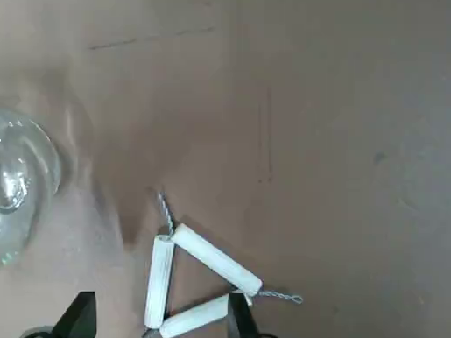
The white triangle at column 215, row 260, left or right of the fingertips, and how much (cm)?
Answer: 2.7 right
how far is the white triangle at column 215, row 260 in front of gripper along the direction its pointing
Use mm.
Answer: 31
